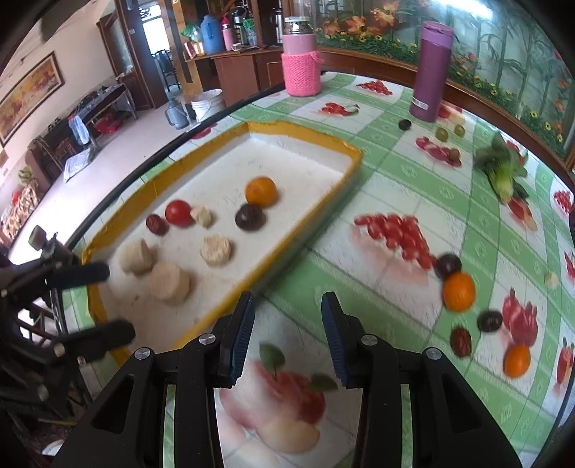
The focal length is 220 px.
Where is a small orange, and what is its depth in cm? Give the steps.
Pixel: (260, 190)
Endpoints: (245, 192), (277, 192)
Apparent span = 277 − 245 = 32 px
Actual span ≈ 3.3 cm
Depth = focal length × actual span ÷ apparent span = 220 × 3.3 ÷ 32 = 22.7 cm
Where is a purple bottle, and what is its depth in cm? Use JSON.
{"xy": [426, 80], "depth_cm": 26.5}
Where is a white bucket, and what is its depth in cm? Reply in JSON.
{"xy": [208, 103], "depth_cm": 148.4}
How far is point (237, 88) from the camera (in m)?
1.312
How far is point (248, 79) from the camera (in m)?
1.192
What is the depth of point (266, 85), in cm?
121.7
